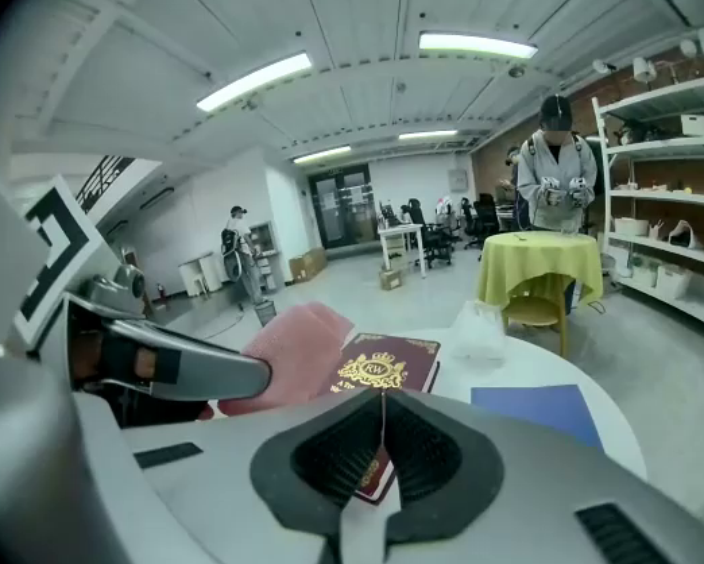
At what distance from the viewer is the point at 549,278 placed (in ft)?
3.21

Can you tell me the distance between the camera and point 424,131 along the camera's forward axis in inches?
131.27

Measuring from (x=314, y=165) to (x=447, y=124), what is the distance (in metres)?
3.29

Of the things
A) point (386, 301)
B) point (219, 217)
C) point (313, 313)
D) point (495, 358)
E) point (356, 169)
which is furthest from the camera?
point (356, 169)

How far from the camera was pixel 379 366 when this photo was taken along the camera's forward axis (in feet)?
0.88

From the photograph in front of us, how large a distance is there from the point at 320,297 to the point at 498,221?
310.2 centimetres

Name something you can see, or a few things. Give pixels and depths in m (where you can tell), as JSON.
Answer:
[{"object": "yellow-covered table", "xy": [540, 265], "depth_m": 0.645}, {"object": "standing person", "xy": [557, 181]}]

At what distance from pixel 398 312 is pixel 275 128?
3.68 metres

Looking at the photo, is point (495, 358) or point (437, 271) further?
point (437, 271)

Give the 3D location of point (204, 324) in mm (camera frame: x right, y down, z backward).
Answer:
(-2382, 654, -2970)

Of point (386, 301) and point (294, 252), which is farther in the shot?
point (294, 252)

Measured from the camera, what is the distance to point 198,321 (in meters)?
2.98

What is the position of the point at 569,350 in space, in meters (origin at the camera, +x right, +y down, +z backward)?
(1.342, 0.429, -0.811)

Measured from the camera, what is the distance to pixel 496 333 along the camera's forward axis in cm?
27.2

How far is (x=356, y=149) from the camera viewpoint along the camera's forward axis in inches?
165.82

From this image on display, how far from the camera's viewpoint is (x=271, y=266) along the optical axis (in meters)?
4.00

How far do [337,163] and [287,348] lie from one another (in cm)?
561.6

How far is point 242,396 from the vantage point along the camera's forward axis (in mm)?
118
